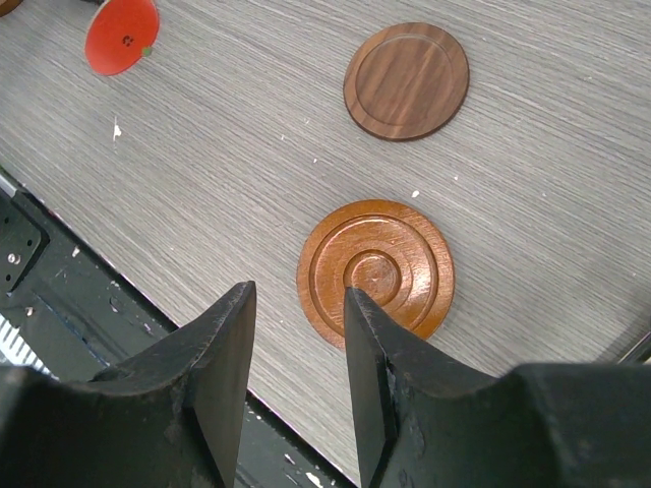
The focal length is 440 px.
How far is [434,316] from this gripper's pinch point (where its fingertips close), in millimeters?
168

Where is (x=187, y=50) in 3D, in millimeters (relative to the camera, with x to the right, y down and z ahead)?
(-124, -173, 386)

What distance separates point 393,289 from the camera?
1.000 ft

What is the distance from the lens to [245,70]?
36.7cm

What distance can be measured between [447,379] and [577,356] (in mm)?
250

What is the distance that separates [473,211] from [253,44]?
0.746 ft

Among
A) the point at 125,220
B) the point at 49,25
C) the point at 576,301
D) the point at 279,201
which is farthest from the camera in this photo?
the point at 49,25

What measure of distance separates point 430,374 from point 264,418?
28.1cm

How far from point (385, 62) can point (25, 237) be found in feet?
1.178

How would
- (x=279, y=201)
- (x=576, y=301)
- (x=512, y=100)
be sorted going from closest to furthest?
(x=576, y=301), (x=512, y=100), (x=279, y=201)

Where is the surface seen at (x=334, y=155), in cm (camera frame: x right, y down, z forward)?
(0.6, -6.8, 33.6)

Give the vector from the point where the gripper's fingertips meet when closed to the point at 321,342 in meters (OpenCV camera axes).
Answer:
(0.007, 0.054, 0.172)

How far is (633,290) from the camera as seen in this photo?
273 millimetres

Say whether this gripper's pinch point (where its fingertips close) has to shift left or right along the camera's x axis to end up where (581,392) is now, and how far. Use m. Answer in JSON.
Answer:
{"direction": "right", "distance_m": 0.030}

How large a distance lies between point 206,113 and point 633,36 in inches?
12.26

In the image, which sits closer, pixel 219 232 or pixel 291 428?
pixel 291 428

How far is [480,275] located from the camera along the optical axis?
29.8 centimetres

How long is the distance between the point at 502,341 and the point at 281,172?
0.200m

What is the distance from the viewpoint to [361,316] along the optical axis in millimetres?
110

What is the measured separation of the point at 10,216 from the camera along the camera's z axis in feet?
1.339

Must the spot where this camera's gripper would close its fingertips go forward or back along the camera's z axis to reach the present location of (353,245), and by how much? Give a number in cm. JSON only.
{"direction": "forward", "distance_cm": 16.6}

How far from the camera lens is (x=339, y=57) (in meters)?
0.345

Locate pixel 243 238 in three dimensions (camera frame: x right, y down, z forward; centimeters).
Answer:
(-6.6, -0.4, 34.8)

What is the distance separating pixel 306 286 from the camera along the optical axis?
1.049 feet

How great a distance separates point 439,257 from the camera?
0.296 metres

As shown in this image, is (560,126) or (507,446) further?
(560,126)
